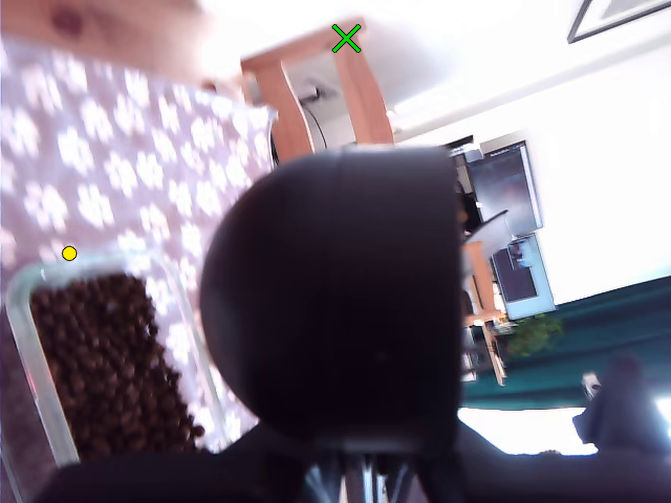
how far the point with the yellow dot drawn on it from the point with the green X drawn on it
58 centimetres

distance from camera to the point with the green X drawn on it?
75 centimetres

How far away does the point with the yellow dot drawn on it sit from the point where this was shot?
31 centimetres

